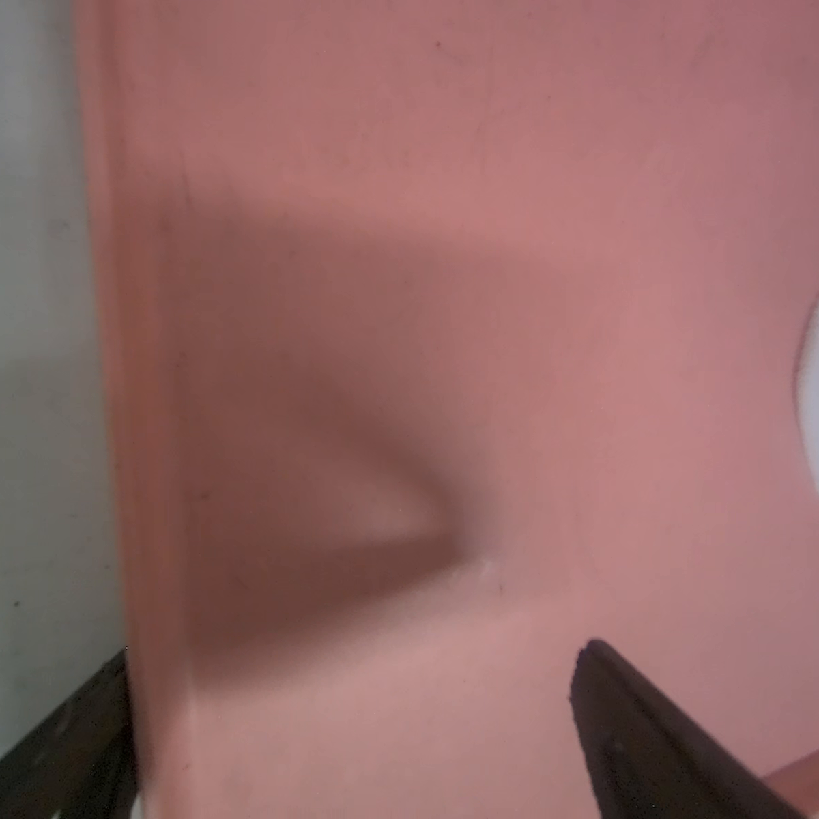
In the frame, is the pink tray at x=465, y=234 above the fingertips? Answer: Yes.
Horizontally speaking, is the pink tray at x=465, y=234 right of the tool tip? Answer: Yes
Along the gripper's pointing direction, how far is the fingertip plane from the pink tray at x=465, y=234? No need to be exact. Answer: The pink tray at x=465, y=234 is 0.05 m ahead.
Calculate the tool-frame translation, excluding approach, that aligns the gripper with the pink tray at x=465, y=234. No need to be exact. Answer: Shift 0.02 m right and 0.07 m up.
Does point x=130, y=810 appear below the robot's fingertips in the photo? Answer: Yes.
